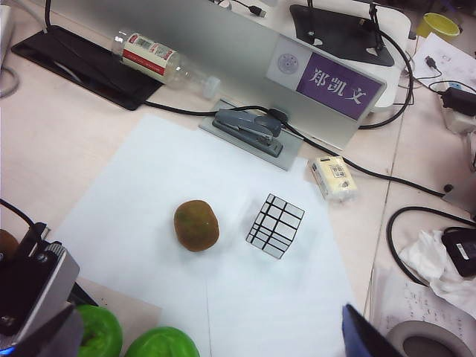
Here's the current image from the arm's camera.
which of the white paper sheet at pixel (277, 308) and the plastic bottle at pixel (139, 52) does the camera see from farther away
the plastic bottle

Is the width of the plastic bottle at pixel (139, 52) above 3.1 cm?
yes

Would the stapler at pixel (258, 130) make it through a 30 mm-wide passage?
no

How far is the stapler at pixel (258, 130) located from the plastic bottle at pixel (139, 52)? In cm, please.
26.1 cm

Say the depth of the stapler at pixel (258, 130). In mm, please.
591 mm

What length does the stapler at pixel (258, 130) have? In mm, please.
112 mm

